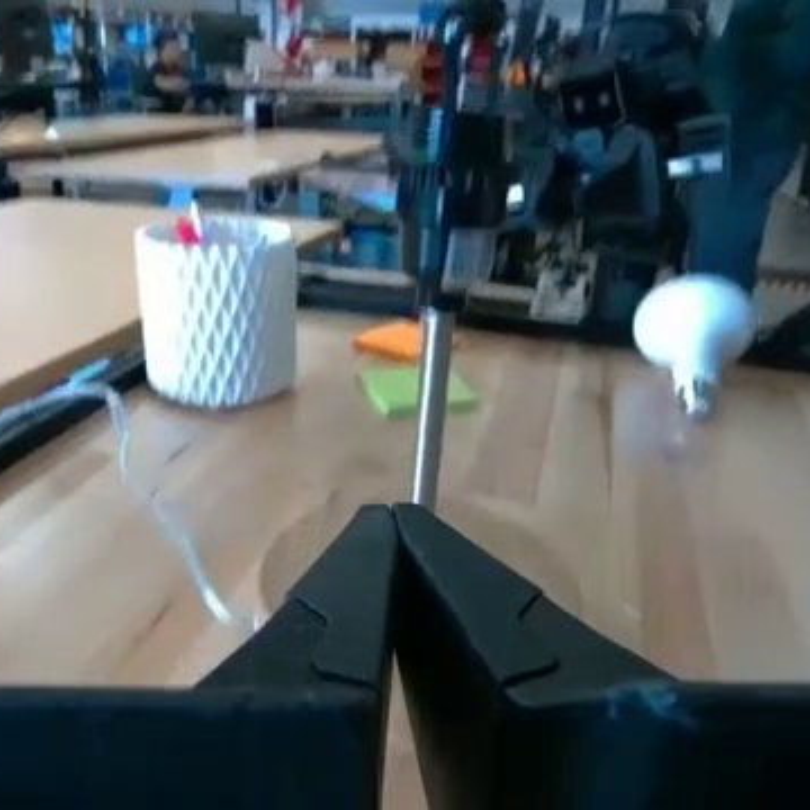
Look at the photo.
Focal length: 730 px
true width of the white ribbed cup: 11 cm
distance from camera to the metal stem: 26 cm
